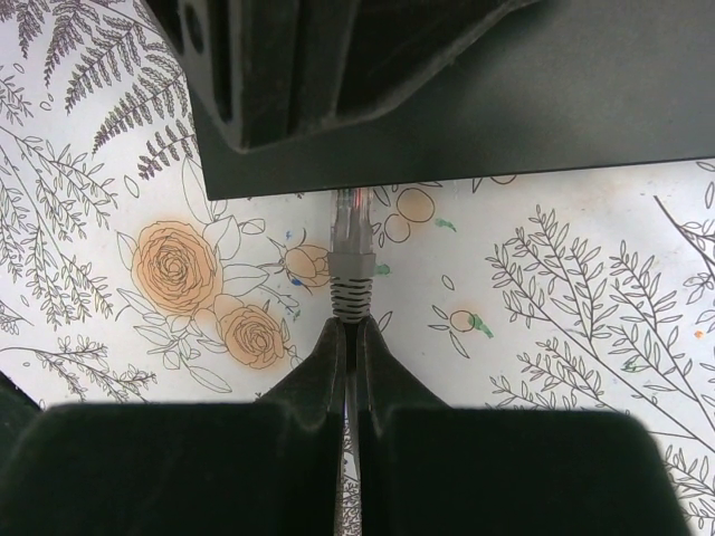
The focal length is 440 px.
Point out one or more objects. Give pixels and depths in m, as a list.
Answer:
- plug (349, 239): 0.136 m
- switch (559, 112): 0.108 m
- counter (559, 290): 0.142 m

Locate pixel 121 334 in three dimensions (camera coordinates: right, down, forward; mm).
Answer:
(-103, 27, 190)

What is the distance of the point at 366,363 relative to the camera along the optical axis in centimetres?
10.1

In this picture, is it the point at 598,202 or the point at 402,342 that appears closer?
the point at 598,202

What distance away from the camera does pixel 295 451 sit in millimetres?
40

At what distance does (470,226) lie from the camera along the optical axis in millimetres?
143

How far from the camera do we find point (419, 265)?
0.494 ft

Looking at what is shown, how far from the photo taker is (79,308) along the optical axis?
19.2 centimetres

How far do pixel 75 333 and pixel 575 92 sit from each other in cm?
21.4

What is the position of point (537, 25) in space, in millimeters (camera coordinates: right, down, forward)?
(42, -58, 102)

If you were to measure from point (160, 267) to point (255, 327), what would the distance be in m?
0.046

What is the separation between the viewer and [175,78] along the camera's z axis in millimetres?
154

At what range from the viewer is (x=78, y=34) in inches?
6.23

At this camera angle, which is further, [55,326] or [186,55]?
[55,326]

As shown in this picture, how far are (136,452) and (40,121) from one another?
192 millimetres

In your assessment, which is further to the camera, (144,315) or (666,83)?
(144,315)

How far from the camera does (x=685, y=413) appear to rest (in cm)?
14.2

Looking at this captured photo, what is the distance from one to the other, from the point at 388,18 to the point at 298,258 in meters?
0.111
